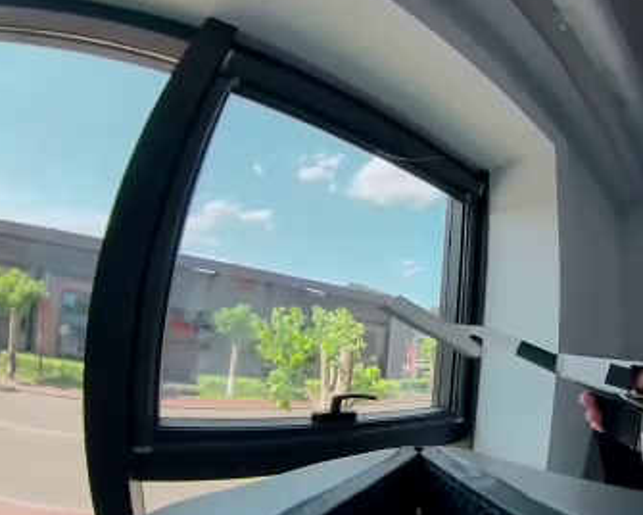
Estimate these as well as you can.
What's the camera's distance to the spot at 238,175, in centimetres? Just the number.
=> 71.7
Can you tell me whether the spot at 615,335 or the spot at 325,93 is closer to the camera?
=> spot at 325,93
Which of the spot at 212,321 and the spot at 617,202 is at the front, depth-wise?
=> spot at 212,321
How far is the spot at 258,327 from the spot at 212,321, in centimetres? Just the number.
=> 10.3
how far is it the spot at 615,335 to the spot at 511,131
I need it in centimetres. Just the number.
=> 114.1
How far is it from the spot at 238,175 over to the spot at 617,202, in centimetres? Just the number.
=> 184.4
